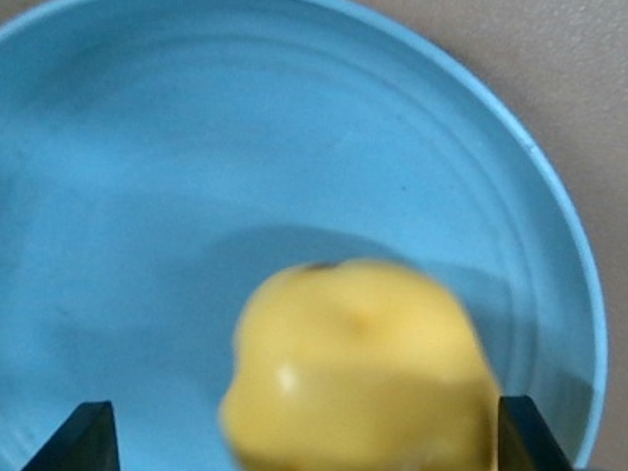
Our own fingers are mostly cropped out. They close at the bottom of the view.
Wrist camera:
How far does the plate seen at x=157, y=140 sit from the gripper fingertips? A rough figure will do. 9 cm.
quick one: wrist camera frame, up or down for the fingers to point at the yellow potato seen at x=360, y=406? Up.
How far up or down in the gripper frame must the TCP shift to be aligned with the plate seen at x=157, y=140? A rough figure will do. 8 cm up.
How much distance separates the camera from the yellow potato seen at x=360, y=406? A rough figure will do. 15 cm.
